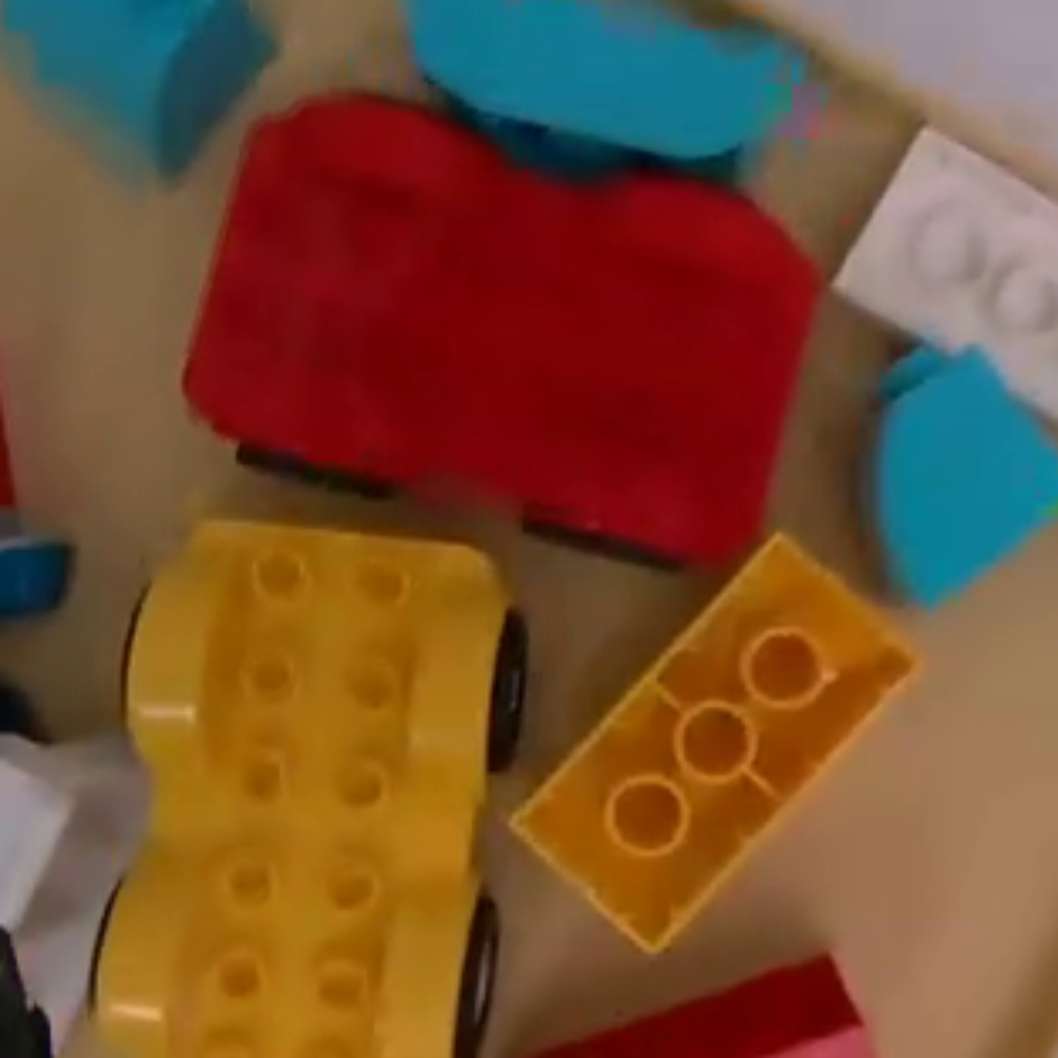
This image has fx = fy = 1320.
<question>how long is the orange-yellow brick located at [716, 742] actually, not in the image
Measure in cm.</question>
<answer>6.6</answer>
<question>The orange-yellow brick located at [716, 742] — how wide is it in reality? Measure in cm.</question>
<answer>3.1</answer>
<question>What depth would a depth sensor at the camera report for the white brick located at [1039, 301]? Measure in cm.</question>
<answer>22.7</answer>
